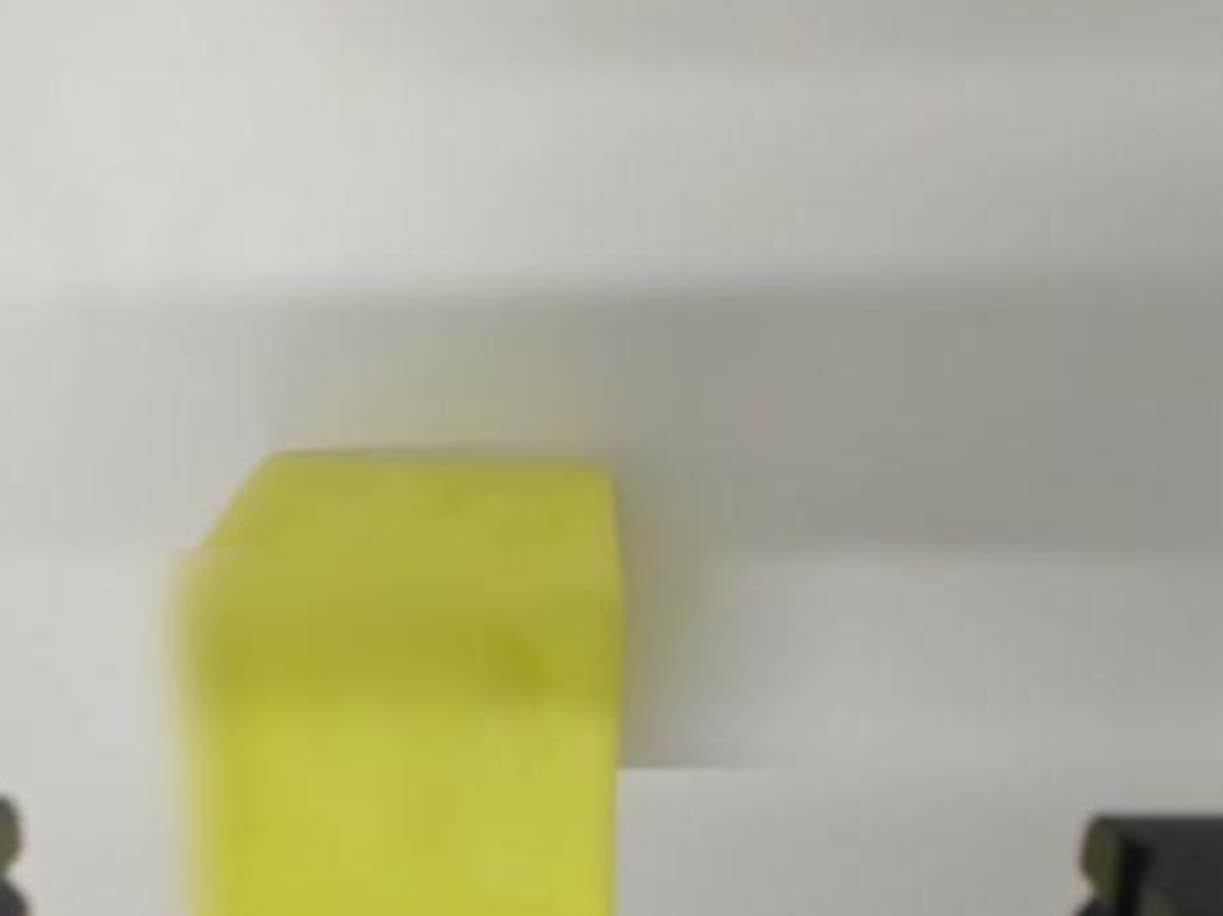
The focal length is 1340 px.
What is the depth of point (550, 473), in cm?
20.6
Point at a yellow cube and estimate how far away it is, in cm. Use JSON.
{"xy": [409, 617], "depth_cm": 16.5}
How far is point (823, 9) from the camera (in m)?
0.191
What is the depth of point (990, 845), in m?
0.226
